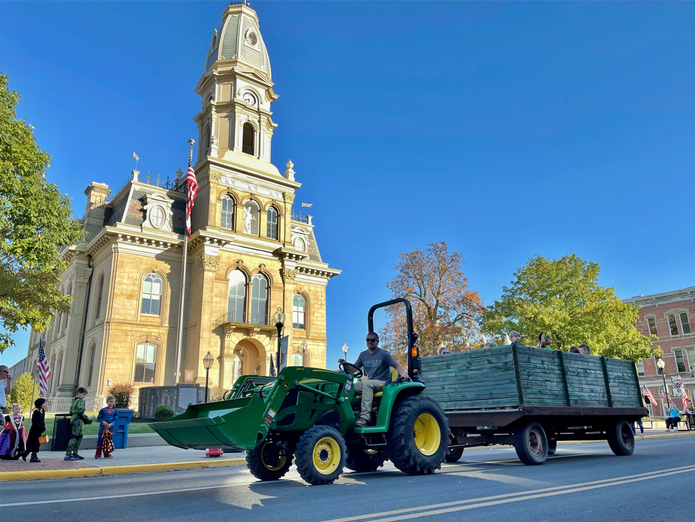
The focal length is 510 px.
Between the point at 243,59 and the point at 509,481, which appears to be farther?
the point at 243,59

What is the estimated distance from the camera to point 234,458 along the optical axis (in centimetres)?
1321

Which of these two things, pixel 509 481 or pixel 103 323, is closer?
pixel 509 481

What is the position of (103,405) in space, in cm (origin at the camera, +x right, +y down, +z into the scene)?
(-1444, 857, 3047)

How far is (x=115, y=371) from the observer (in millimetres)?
32469

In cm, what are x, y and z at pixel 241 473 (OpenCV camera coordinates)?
(-199, 401, 969)

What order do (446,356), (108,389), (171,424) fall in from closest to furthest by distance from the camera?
(171,424), (446,356), (108,389)

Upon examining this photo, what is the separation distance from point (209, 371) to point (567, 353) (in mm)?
27235

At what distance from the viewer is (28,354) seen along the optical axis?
50.8 metres

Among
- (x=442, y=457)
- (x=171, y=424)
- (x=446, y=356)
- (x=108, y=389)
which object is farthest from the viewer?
(x=108, y=389)

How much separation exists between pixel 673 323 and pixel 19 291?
53.5 m

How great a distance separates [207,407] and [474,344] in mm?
31745

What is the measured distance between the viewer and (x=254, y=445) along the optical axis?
626cm

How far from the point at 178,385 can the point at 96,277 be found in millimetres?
14584

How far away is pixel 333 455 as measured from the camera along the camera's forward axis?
695 cm

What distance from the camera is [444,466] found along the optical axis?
9.81 m

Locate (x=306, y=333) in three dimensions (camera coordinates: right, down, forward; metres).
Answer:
(-3.23, 5.77, 40.91)

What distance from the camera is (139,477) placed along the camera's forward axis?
9.69 m

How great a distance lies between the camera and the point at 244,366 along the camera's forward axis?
3675 centimetres

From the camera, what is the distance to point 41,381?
2414 centimetres

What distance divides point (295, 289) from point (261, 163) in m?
10.5

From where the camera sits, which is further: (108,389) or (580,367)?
(108,389)

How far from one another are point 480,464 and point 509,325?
86.0 feet
